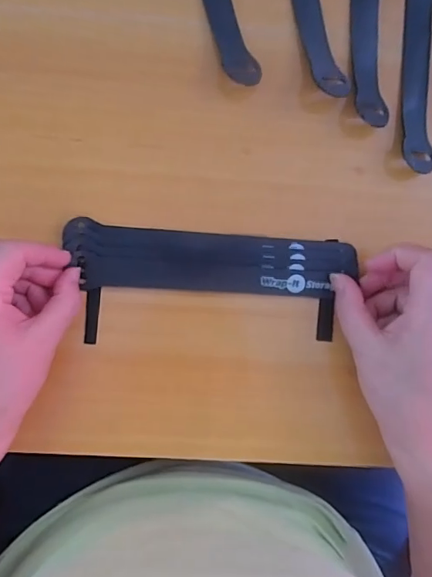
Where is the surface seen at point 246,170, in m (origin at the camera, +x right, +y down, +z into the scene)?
(0.021, -0.082, 0.324)

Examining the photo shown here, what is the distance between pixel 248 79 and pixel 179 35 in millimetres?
59

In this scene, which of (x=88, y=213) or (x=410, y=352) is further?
(x=88, y=213)

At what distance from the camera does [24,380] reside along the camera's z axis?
0.880 feet

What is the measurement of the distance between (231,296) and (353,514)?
0.769ft

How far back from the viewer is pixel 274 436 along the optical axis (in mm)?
328

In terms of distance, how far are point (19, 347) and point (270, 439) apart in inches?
7.05

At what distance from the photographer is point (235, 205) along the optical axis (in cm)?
32.0

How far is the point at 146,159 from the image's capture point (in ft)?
1.022

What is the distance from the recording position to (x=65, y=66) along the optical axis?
1.031ft

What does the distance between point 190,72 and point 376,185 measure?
0.500ft

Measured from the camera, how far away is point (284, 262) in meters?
0.323

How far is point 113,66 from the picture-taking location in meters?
0.316

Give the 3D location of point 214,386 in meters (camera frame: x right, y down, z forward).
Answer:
(-0.002, 0.070, 0.332)

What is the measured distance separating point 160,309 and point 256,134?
5.53 inches

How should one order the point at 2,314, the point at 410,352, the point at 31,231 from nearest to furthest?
the point at 2,314, the point at 410,352, the point at 31,231

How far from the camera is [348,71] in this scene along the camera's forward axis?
32.9 centimetres

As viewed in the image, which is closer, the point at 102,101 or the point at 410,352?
the point at 410,352

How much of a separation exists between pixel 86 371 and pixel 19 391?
5.4cm

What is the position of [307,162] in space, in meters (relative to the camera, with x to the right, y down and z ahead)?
(0.064, -0.089, 0.331)

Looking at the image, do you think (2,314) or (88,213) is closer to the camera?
(2,314)

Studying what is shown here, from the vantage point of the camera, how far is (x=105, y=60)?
31.6 centimetres

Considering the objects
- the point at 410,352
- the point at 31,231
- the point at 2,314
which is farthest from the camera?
the point at 31,231
